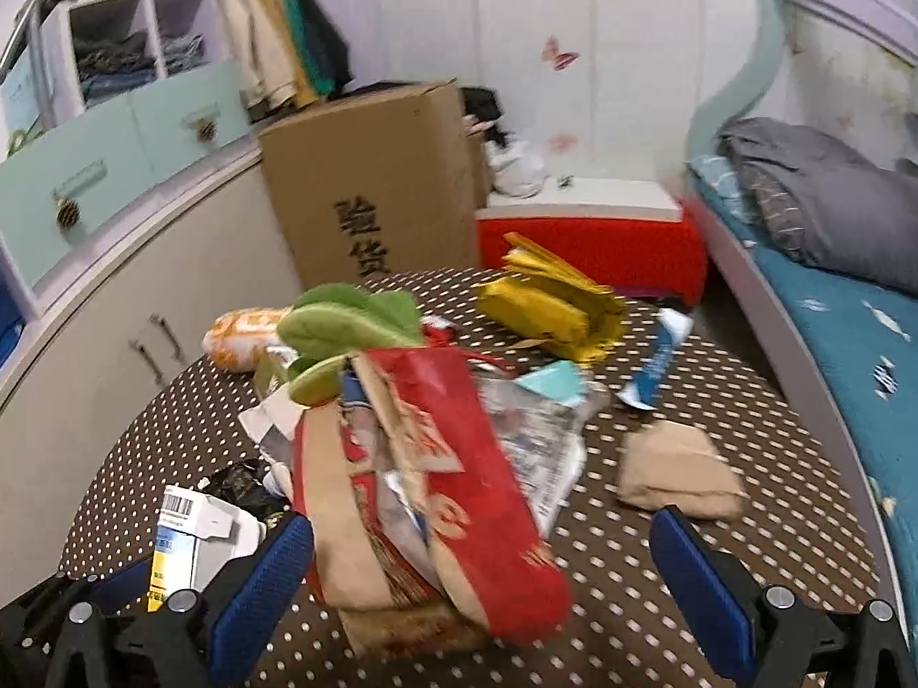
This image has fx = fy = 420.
1. Would a robot that picked up the large cardboard box located at x=371, y=188 and carried it to the yellow bag located at x=552, y=305 need to move it farther from the camera or closer to the camera?
closer
2. To get the yellow bag located at x=552, y=305 to the large cardboard box located at x=371, y=188, which way does it have to go in the frame: down or up?
up
3. Quick one: in the image, is the yellow bag located at x=552, y=305 right of the large cardboard box located at x=371, y=188 or left of it?
right
